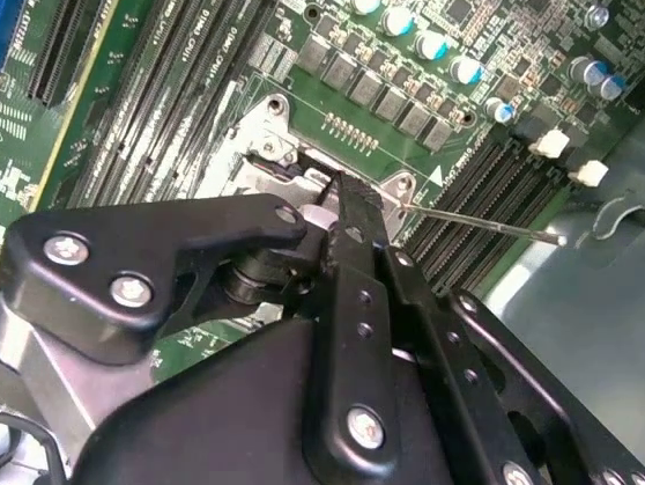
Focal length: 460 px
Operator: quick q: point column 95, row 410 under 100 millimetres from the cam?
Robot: yes
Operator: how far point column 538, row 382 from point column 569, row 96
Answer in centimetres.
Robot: 11.2 centimetres
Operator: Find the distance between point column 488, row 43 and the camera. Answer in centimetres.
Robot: 15.5 centimetres
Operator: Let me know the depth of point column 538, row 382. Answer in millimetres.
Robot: 105 millimetres
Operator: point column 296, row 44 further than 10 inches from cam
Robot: no
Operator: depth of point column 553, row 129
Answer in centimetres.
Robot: 15.9 centimetres
